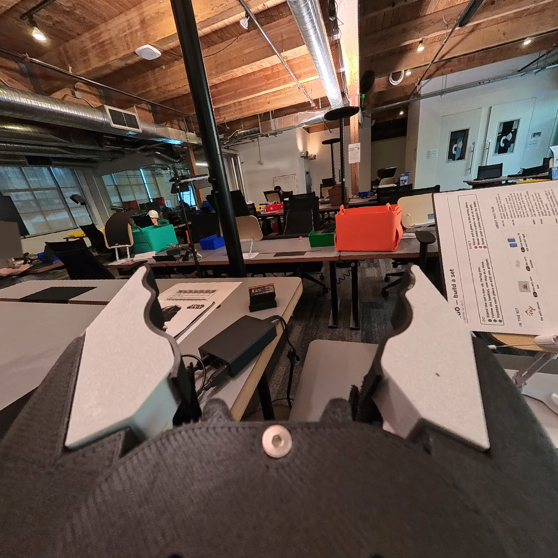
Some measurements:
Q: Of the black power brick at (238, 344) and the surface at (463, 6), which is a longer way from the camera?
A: surface at (463, 6)
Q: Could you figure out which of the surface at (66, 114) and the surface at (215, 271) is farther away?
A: surface at (66, 114)
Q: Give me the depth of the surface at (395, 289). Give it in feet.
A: 8.3
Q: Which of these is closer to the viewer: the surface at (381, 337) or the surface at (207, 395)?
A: surface at (207, 395)
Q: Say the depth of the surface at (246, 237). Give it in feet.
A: 6.6
